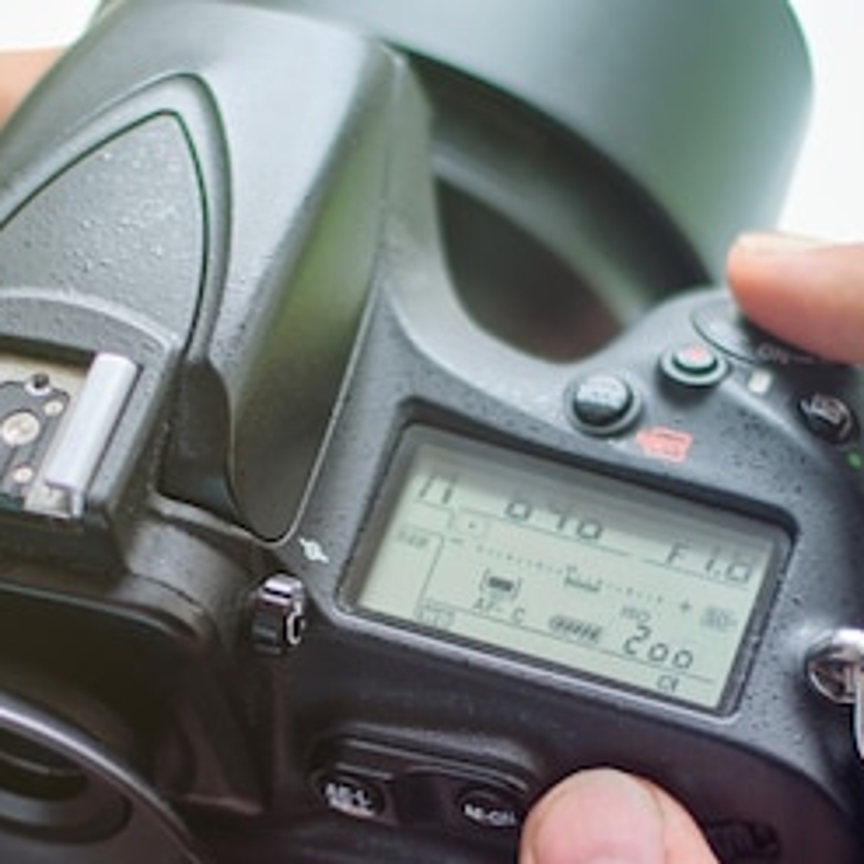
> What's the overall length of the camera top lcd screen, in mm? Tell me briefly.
At full length, the camera top lcd screen measures close to 41 millimetres.
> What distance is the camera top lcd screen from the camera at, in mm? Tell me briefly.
The estimated depth of the camera top lcd screen from the camera is 361 millimetres.
